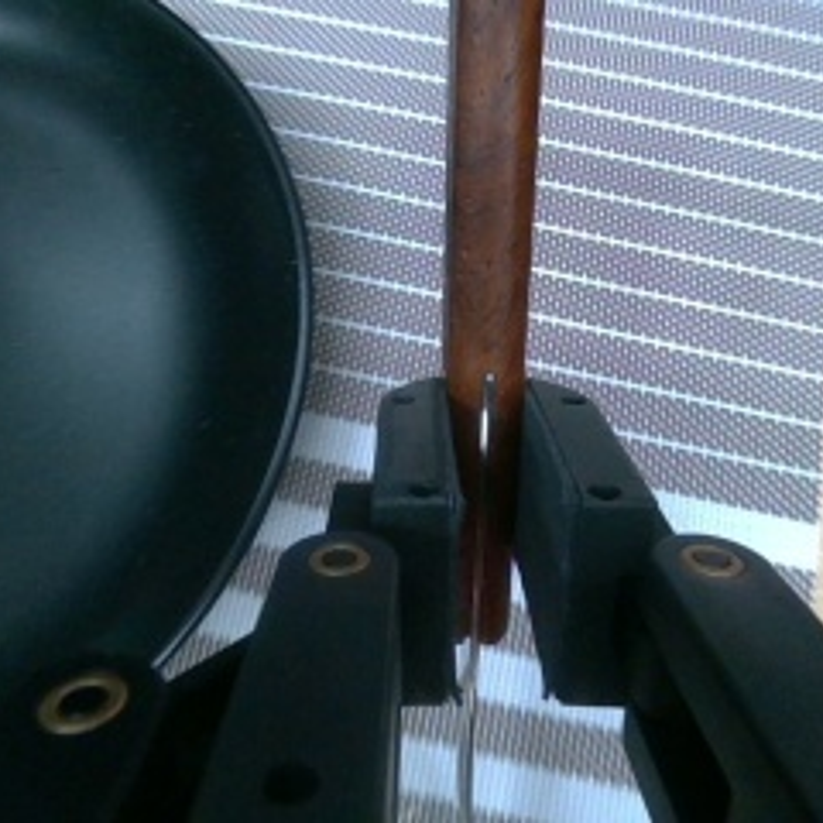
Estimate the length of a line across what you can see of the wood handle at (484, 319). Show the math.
True span ≈ 1.0 cm
Edge pixels: (447, 319), (526, 320)
Apparent span = sqrt((526 - 447)^2 + (320 - 319)^2) = 79 px
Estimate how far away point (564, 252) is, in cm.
19.8
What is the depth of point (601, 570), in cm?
7.9
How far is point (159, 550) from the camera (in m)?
0.161
